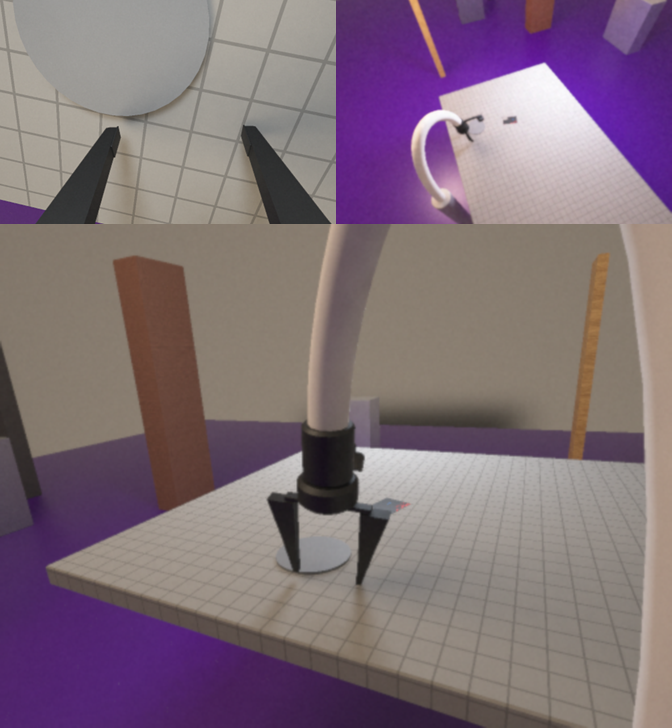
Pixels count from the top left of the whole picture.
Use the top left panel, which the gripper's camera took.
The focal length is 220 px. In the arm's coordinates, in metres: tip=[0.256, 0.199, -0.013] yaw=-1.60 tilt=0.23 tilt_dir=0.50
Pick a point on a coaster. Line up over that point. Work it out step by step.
Coaster: pixel (111, 15)
Spot straight below the gripper: (181, 125)
Offset right in the picture ≈ -0.035 m
Offset up in the picture ≈ 0.066 m
Picture right, in the arm's axes = (cos(yaw), sin(yaw)) = (cos(-1.60), sin(-1.60)) = (-0.029, -1.000)
Picture up, in the arm's axes = (-sin(yaw), cos(yaw)) = (1.000, -0.029)
Move = offset right · picture right + offset up · picture up = -0.035 · (-0.029, -1.000) + 0.066 · (1.000, -0.029) = (0.067, 0.033) m
Goal = tip + move = (0.256, 0.199) + (0.067, 0.033) = (0.323, 0.232) m
Length of the move = √(0.067² + 0.033²) = 0.075 m
Lined up before moving (within 0.02 m)? 0.075 ≥ 0.02, so no
